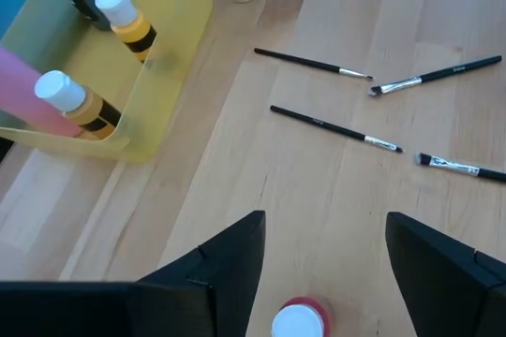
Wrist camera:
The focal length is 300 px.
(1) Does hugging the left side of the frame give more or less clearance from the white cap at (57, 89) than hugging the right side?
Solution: less
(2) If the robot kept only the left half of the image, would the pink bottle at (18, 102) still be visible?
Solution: yes
